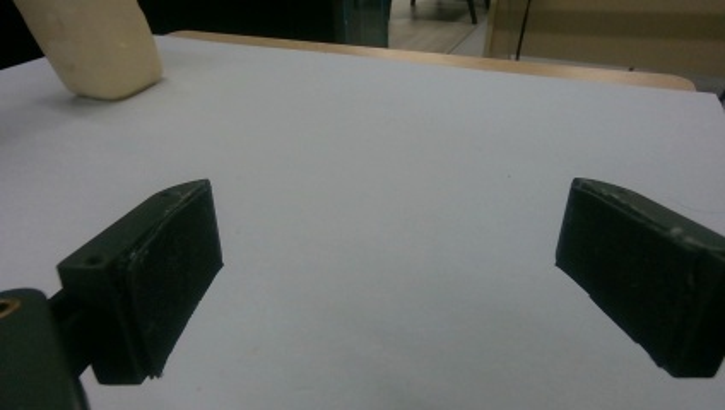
Input: I want the one farther from the camera, pixel column 370, row 149 or pixel column 96, row 35.
Output: pixel column 96, row 35
Input: Find the real distance, not the image one, between pixel column 176, row 209 and pixel column 453, row 152.
Output: around 0.227 m
Input: What's the camera's distance to pixel column 453, row 152?
Output: around 0.273 m
Input: how far away is pixel column 257, row 207 from the camera in this shot
Output: around 0.239 m
Input: Figure out whether pixel column 337, row 386 or pixel column 176, row 209 is nearer the camera.
Output: pixel column 176, row 209
